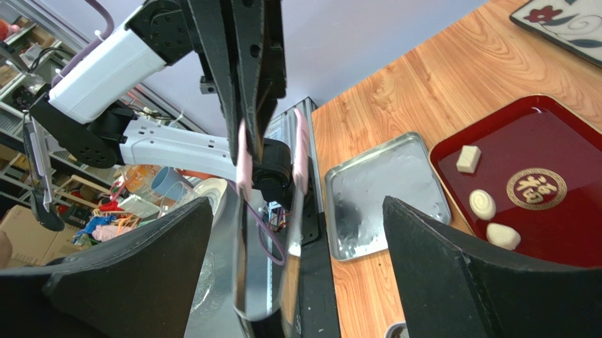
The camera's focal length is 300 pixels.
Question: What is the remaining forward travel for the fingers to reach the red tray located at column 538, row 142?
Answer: 0.185m more.

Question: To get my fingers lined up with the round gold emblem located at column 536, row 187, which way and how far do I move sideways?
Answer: About 0.282m right.

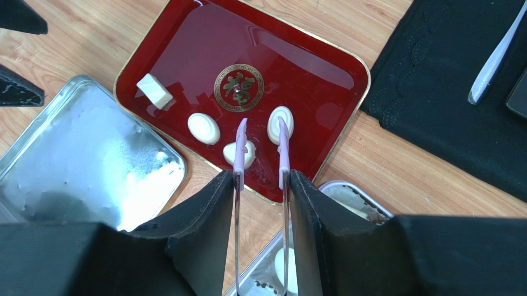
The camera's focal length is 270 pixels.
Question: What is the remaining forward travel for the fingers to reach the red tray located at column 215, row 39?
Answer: 0.205m more.

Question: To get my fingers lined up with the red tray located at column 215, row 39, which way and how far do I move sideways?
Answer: About 0.051m left.

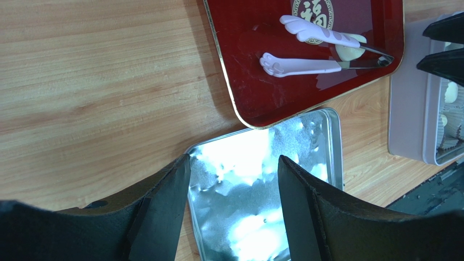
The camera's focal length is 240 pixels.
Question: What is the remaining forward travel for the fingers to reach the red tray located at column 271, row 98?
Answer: 0.096m more.

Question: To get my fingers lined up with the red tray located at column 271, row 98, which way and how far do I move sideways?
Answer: About 0.036m right.

